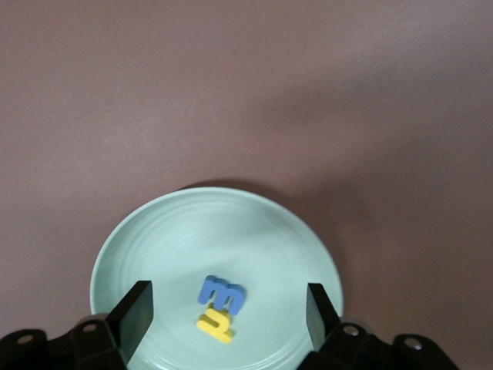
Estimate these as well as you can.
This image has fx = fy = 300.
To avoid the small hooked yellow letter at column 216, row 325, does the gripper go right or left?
right

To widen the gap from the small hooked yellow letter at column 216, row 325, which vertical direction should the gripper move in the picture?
up

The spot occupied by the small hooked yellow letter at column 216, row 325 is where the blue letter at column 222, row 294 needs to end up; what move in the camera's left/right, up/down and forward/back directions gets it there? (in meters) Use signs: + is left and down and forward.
[0.006, 0.029, 0.006]

